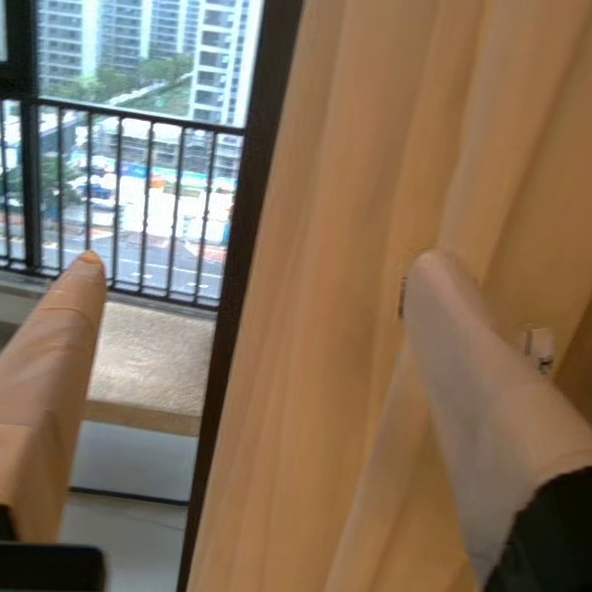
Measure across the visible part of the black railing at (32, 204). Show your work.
Physical size ≈ 81.1 cm
Edge pixels: (21, 273), (50, 98)
Size in the image = sqrt((50 - 21)^2 + (273 - 98)^2) = 177 px
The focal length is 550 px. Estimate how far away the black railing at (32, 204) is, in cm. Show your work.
Distance from the camera = focal length * physical size / size in the image = 550 * 81.1 / 177 = 252.0 cm
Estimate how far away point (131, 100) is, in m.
2.13
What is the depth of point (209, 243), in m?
2.34
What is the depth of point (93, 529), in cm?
172.5
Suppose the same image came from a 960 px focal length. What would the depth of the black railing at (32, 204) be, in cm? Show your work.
Distance from the camera = focal length * physical size / size in the image = 960 * 81.1 / 177 = 439.9 cm
